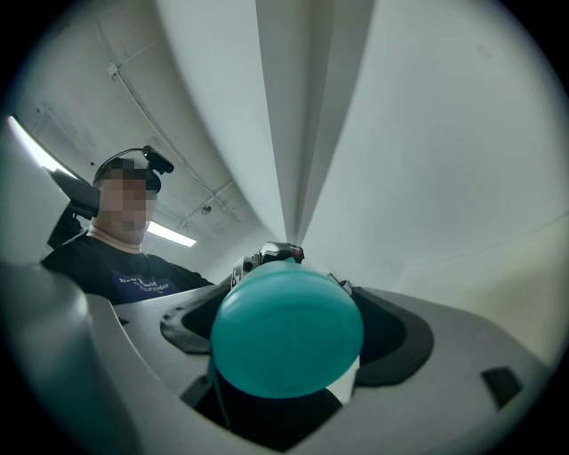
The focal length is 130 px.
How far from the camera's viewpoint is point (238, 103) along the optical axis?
1.179ft

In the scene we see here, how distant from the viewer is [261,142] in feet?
1.457

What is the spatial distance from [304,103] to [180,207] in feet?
8.921

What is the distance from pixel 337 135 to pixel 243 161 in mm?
679

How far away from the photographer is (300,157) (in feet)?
1.862

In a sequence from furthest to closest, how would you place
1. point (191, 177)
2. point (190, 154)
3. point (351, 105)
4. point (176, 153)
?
point (191, 177) > point (190, 154) > point (176, 153) > point (351, 105)

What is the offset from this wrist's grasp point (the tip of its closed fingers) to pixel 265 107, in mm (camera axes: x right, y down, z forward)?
(-53, -358, 179)

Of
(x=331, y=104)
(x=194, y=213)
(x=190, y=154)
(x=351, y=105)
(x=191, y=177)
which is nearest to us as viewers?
(x=351, y=105)

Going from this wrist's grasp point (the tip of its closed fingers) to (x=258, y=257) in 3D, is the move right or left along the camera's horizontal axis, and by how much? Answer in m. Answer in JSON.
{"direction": "left", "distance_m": 0.059}

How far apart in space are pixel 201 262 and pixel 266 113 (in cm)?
416.6

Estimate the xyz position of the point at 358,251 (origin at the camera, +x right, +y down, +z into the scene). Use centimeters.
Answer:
(42.8, 17.0, 75.1)

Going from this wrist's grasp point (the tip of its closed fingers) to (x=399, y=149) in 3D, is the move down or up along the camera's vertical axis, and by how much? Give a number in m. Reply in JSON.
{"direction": "up", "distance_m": 0.231}

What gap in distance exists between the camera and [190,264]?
337.0 cm

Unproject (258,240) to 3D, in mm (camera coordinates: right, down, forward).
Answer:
(-793, 441, 3515)

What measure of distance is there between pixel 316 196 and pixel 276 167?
305 mm

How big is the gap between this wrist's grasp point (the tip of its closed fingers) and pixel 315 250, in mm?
1519

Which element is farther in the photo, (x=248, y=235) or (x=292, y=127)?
(x=248, y=235)

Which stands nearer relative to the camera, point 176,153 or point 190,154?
point 176,153

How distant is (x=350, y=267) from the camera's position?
1019mm

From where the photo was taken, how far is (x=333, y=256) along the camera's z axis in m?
1.172

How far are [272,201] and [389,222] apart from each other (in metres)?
0.704

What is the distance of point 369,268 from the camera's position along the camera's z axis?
0.777 m

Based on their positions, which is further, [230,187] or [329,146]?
[230,187]

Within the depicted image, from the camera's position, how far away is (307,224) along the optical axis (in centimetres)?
116.2

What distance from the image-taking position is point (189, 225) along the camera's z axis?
253.1 cm

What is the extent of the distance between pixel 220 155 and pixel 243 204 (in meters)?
1.753

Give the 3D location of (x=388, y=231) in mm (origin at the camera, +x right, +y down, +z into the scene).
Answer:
(390, 30, 448)
